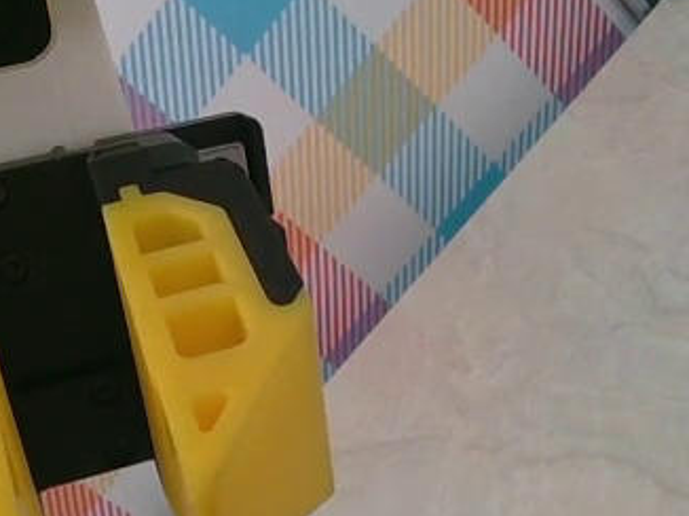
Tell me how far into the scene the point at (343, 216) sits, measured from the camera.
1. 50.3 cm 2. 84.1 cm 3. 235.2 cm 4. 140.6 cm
2
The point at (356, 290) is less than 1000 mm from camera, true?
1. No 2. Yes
2
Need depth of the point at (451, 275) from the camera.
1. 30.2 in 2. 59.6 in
1
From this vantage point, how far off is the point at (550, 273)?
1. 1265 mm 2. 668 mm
2
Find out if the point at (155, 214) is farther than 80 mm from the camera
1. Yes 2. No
1
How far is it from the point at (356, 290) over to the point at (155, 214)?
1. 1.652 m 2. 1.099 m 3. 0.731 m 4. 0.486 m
3
